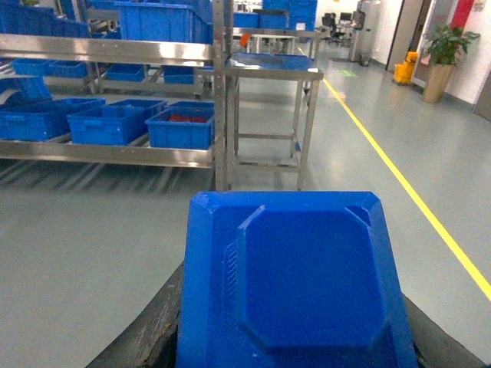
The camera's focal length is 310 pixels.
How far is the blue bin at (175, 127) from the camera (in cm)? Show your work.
True size ≈ 34.8 cm
Opposite edges: (148, 126), (211, 129)
Size in the image = √((211 - 148)² + (129 - 126)²) = 63 px
Depth = focal length × true size / size in the image = 310 × 34.8 / 63 = 171.2 cm
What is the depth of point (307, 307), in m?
0.06
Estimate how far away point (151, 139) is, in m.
1.74
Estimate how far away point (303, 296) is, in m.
0.06
